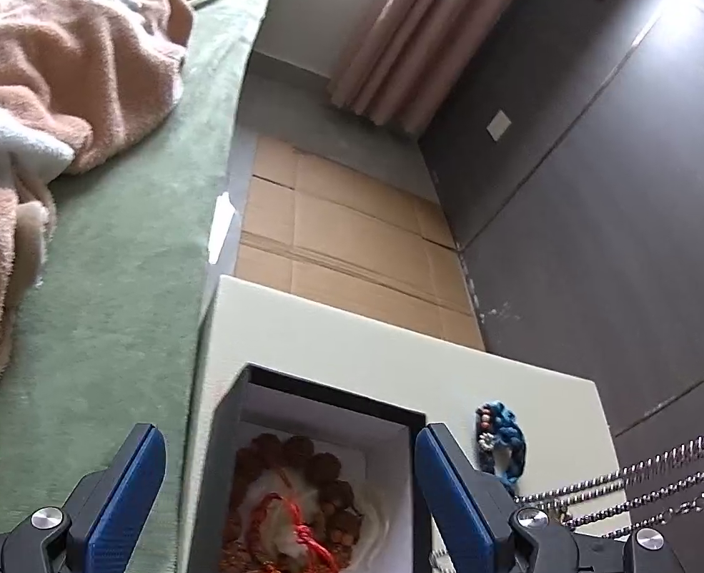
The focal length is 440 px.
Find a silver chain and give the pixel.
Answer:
(663,478)

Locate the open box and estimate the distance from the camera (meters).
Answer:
(313, 503), 0.211 meters

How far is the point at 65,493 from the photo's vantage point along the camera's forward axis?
16.0cm

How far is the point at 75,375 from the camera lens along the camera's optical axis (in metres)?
0.200

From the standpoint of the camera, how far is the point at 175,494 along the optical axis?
19.4 centimetres

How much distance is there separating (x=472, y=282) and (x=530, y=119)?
1.761 ft

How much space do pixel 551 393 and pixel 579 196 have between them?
0.754 meters

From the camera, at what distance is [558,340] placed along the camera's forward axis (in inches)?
36.94

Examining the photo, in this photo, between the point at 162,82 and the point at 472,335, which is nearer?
the point at 162,82

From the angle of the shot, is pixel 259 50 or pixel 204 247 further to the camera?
pixel 259 50

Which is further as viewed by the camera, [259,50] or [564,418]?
[259,50]

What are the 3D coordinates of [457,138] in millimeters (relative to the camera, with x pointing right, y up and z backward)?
(403, 550, -1554)

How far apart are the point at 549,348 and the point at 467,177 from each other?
709 mm

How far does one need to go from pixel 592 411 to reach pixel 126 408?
1.506 feet

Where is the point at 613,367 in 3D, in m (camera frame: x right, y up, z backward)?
(0.545, -0.153, -0.782)

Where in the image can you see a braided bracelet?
[502, 439]

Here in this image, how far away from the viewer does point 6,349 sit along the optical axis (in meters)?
0.179

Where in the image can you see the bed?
[113, 317]

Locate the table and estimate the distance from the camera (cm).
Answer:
(534, 389), 39.9 cm

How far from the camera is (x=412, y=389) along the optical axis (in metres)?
0.320

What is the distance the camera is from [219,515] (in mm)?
147

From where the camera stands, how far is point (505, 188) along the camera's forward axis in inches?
49.27
